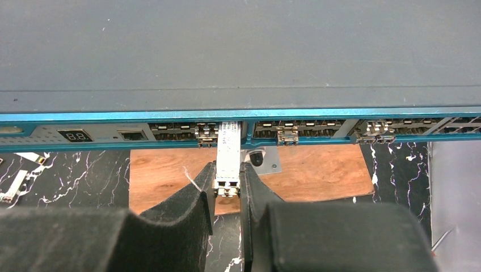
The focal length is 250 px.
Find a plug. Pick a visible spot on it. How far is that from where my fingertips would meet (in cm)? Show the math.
Where the fingertips would meet: pixel (227, 167), depth: about 14.9 cm
Plug: pixel (228, 153), depth: about 13.5 cm
Ahead = object depth - fingertip depth = 13.5 - 14.9 = -1.4 cm
Right of the fingertips: about 0.1 cm
Down from the fingertips: about -1.0 cm
Distance = sqrt(ahead^2 + right^2 + down^2) = sqrt((-1.4)^2 + 0.1^2 + (-1.0)^2) = 1.7 cm
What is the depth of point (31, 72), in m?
0.147
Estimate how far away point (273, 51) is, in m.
0.167
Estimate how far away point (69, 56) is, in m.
0.155
